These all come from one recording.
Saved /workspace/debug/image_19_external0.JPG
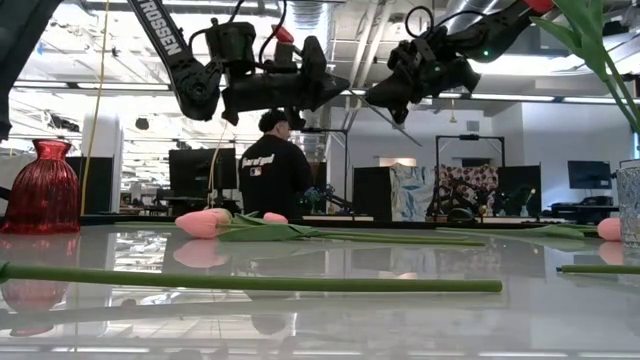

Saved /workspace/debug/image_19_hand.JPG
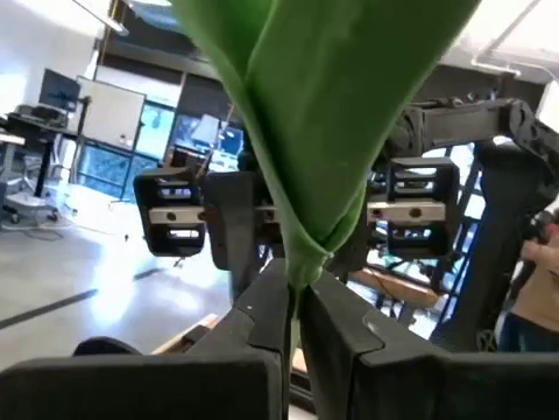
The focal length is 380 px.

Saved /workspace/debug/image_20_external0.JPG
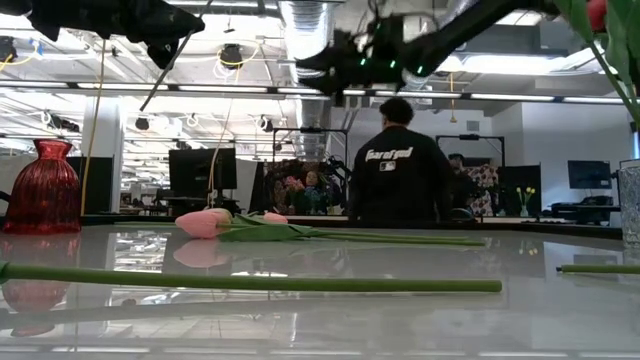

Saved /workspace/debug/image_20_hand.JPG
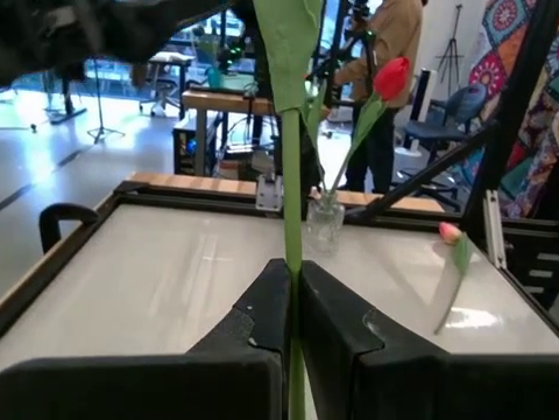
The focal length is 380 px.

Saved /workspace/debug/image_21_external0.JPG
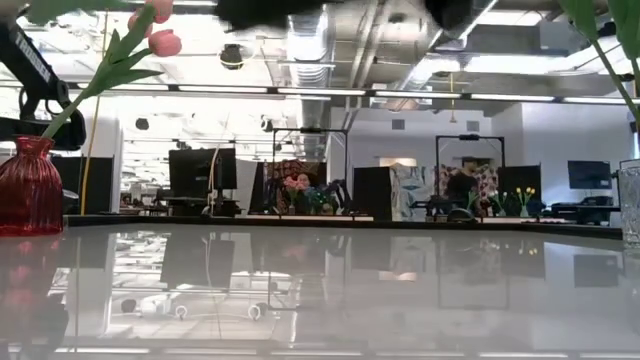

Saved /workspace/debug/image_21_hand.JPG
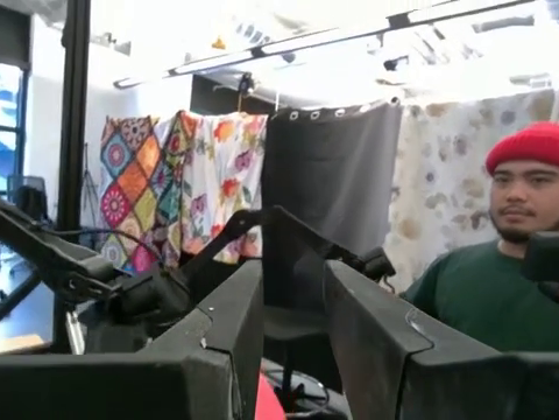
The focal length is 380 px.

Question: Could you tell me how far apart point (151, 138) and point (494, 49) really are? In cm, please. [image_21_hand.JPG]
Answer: 310.8 centimetres

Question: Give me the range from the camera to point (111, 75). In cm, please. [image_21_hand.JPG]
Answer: 430.9 centimetres

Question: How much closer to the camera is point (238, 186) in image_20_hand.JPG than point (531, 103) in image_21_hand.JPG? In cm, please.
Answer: 67.6 centimetres

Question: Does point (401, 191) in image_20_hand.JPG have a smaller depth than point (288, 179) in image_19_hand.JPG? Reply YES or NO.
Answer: NO

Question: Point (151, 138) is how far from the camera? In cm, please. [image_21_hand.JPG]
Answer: 311.1 centimetres

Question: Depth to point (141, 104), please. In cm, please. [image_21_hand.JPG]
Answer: 438.9 centimetres

